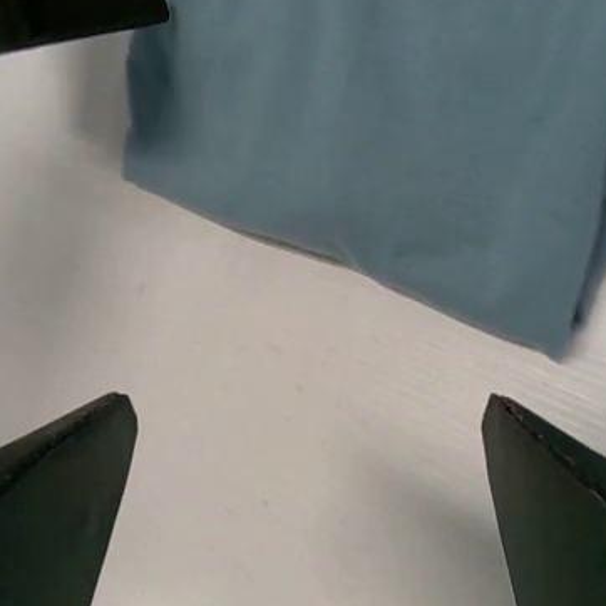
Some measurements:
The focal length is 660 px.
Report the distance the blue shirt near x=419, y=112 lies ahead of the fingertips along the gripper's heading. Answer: 6.7 inches
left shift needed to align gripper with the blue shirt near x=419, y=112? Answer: no
